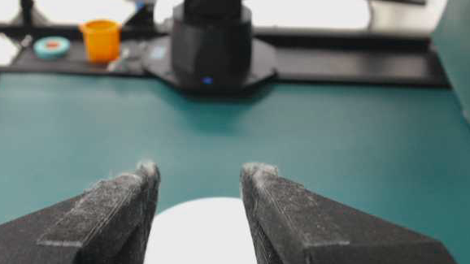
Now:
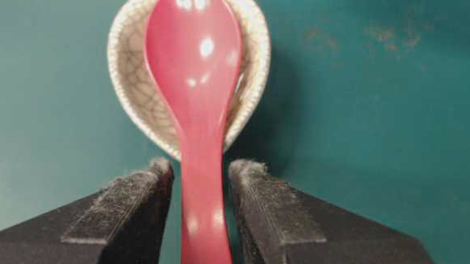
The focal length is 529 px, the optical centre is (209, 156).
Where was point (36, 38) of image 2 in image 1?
out of view
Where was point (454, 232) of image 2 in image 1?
out of view
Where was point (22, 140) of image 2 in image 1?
out of view
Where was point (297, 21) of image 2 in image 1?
out of view
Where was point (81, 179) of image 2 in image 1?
out of view
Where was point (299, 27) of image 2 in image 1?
out of view
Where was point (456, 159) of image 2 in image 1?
out of view
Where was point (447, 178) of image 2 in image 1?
out of view
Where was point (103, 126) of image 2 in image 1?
out of view
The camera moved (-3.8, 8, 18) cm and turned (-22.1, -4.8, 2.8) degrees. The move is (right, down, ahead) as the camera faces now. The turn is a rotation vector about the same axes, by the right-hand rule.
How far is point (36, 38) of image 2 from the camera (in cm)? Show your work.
In image 1: out of view, so can't triangulate
Depth by eye ≈ 24.2 cm
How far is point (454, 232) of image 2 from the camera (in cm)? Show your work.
In image 1: out of view, so can't triangulate
Depth by eye ≈ 18.3 cm
